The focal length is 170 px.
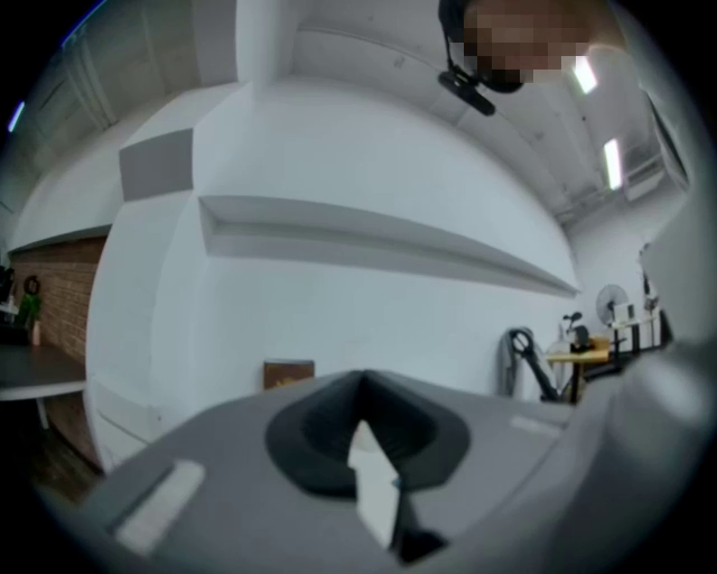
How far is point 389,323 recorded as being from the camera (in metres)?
0.64

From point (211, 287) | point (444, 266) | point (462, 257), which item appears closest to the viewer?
point (211, 287)

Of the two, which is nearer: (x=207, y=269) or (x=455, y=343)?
(x=207, y=269)

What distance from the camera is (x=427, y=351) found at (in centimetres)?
65.3

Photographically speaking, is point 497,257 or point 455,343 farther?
point 497,257

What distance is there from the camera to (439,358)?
66.2cm

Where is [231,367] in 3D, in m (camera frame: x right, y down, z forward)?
(-0.414, 0.260, 0.438)

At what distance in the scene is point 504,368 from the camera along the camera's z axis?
0.73 metres

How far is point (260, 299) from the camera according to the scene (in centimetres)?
52.2

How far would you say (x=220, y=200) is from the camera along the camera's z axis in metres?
0.42

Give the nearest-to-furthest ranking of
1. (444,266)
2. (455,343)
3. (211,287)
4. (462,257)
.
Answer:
(211,287), (455,343), (444,266), (462,257)

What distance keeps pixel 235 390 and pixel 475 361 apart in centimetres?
103.4

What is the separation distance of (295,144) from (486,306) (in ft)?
4.08

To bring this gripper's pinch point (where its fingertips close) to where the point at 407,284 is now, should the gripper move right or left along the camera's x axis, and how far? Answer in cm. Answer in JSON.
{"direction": "right", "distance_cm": 19.5}

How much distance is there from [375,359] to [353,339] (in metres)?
0.11

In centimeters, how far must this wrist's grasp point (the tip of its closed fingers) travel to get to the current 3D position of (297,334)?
48.4

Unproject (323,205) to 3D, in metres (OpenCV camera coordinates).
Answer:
(-0.119, -0.265, 0.513)

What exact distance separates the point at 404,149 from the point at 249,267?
930mm

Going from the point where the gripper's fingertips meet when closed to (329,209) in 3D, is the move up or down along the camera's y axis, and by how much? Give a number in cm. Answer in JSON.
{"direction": "up", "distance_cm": 31.4}

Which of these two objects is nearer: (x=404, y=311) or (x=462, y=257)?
(x=404, y=311)

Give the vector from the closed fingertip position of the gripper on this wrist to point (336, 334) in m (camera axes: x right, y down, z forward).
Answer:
(-0.088, 0.113, 0.459)

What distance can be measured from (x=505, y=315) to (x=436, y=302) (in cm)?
62.5

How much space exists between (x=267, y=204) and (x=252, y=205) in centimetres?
5.4

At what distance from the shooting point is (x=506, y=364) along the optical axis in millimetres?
720

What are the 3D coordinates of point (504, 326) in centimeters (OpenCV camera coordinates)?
(91.1, 25.2, 85.5)

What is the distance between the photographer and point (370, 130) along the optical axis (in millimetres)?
701

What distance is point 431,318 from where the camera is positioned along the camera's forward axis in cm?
69.9
